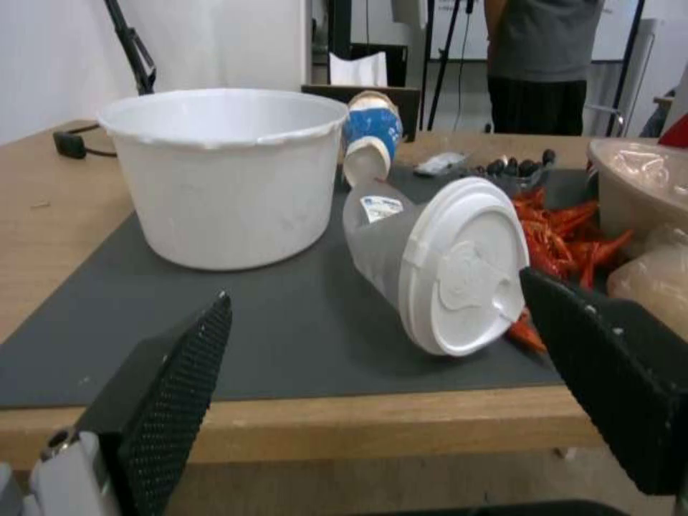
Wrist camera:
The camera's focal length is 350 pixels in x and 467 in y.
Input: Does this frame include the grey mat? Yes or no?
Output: Yes
